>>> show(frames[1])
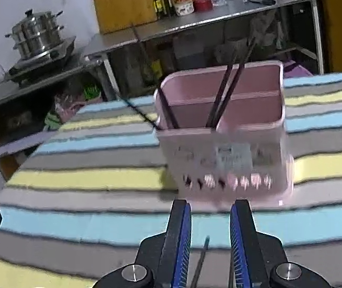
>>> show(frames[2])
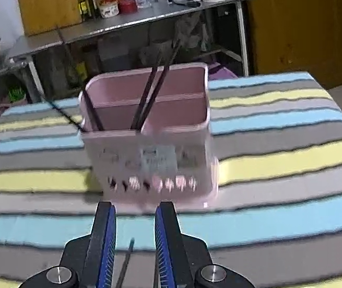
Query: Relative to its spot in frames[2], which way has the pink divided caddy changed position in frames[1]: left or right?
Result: Right
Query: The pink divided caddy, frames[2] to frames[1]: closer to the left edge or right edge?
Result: Right edge
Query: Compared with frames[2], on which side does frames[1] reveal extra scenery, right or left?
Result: Left
